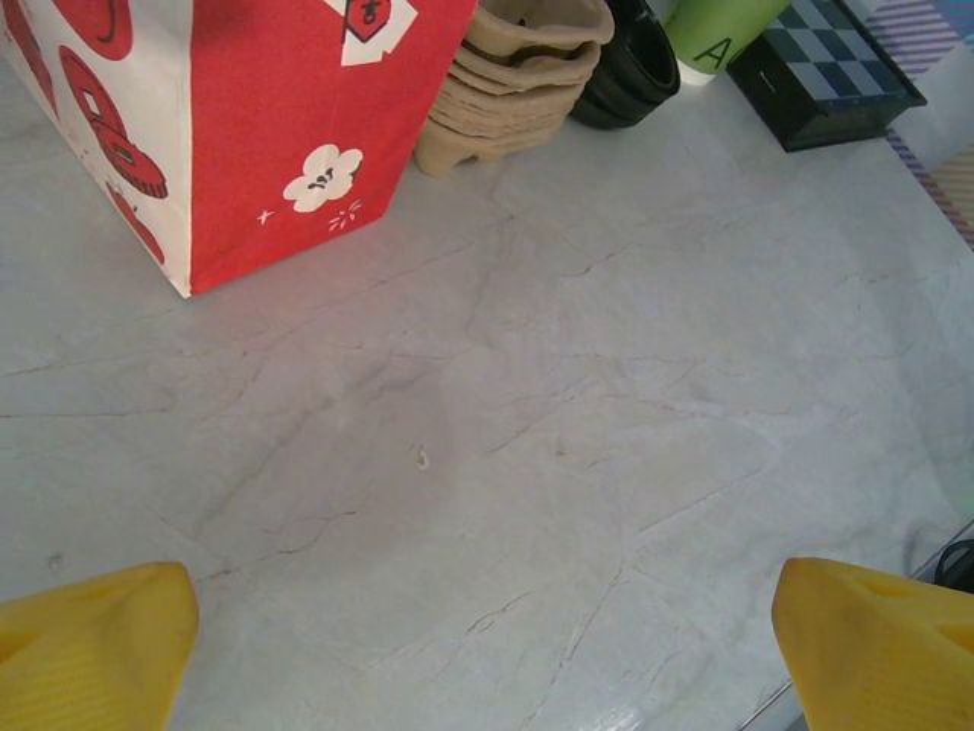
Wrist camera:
Taken left-right from the claw, the red-and-white bag at (245, 128) is located 7.6 cm left.
Measured along the approach axis, the fingertips are short of the red-and-white bag at (245, 128) by 14.0 cm.
Relative to where the jaws point in the wrist view, the red-and-white bag at (245, 128) is 5.7 cm up.
